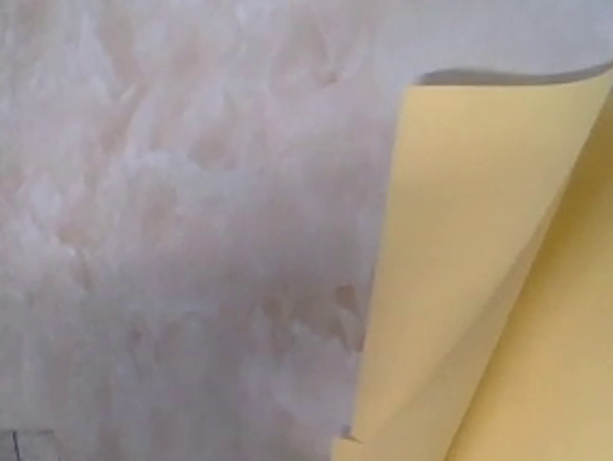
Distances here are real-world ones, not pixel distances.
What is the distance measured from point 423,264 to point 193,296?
118 millimetres

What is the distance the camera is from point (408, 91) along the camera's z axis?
0.24 metres

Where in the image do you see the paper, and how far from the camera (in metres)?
[577,384], 0.189 metres

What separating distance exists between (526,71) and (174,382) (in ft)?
0.60

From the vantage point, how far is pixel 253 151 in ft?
0.99

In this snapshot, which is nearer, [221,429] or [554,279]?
[554,279]

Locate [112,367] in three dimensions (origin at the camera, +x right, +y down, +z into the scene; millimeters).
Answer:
(-86, 61, 367)

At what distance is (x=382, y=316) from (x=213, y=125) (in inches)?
4.71

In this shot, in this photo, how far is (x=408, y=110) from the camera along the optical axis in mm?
243

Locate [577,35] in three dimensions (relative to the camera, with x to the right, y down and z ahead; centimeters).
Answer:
(6.3, -4.5, 20.3)

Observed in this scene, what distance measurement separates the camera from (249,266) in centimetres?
29.5

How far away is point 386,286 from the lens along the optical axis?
241mm

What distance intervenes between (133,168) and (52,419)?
13.8 centimetres

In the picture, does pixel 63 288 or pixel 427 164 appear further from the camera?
pixel 63 288

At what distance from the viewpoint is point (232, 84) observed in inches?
12.46

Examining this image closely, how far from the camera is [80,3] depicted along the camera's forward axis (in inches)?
17.15

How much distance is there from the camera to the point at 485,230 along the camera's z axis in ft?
0.71

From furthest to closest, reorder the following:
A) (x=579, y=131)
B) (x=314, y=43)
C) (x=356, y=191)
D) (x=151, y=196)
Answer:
(x=151, y=196)
(x=314, y=43)
(x=356, y=191)
(x=579, y=131)
